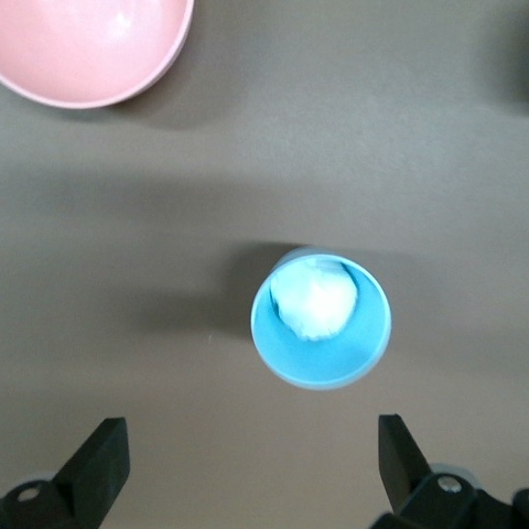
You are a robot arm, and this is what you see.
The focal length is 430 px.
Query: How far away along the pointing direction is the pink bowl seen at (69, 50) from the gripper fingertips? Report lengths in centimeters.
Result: 12.2
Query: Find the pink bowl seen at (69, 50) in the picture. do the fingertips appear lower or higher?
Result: lower
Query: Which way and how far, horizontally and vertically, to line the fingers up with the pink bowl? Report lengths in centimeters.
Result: left: 12.0, up: 18.1
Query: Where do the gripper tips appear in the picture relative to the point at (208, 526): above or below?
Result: above
